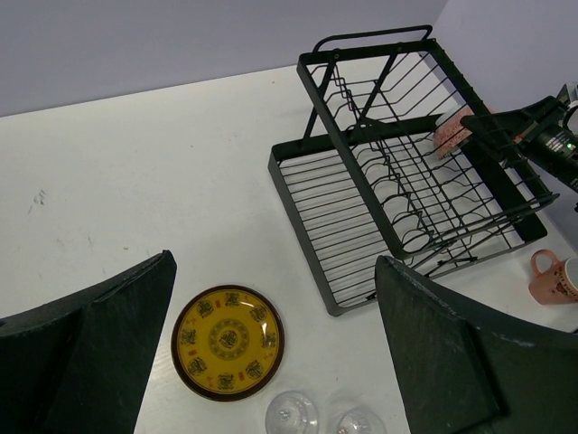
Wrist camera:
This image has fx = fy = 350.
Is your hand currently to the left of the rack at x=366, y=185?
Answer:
yes
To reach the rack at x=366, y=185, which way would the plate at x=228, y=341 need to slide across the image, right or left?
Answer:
right
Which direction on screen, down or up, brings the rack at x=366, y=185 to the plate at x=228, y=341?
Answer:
down
